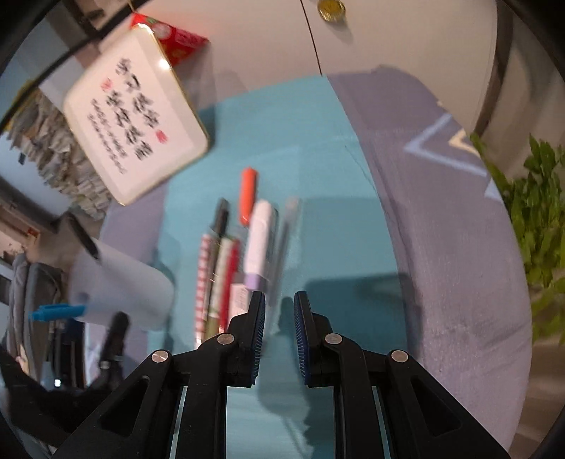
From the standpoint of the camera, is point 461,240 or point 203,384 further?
point 461,240

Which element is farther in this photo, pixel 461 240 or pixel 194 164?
pixel 194 164

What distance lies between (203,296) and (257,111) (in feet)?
0.87

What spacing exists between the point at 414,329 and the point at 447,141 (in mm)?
209

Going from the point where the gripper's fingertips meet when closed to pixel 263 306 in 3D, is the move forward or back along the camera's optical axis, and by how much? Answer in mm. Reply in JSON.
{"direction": "back", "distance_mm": 20}

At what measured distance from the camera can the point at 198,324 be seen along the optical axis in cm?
17.3

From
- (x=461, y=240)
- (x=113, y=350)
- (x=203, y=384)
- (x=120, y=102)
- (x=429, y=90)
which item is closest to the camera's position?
(x=203, y=384)

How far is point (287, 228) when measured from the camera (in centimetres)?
19.3

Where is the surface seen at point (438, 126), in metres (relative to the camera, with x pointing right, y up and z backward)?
(0.193, 0.140, -0.186)

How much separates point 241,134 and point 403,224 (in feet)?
0.75

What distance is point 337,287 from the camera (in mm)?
162

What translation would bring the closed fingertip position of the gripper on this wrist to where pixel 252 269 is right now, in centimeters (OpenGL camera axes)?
(-2.3, 1.5, -3.4)

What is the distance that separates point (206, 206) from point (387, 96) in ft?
0.94

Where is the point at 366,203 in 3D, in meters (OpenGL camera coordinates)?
(0.075, 0.033, -0.181)

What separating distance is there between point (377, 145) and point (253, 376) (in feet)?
0.76

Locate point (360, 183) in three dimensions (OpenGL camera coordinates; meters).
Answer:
(0.074, 0.054, -0.190)

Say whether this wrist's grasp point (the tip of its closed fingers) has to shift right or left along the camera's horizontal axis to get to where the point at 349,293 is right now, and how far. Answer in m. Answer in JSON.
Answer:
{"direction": "right", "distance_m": 0.051}

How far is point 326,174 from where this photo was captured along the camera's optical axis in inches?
8.01

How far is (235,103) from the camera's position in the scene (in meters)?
0.31

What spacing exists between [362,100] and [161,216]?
31.0cm

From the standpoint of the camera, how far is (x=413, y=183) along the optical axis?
17.4 centimetres

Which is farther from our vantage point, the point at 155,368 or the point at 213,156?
the point at 213,156

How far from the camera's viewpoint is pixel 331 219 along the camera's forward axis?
7.28 inches

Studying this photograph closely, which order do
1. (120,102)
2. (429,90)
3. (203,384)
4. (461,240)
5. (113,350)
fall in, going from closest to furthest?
(203,384) → (113,350) → (461,240) → (120,102) → (429,90)

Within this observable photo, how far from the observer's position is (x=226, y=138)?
0.896 feet

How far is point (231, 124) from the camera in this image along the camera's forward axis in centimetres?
28.5

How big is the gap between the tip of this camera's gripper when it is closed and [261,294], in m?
0.02
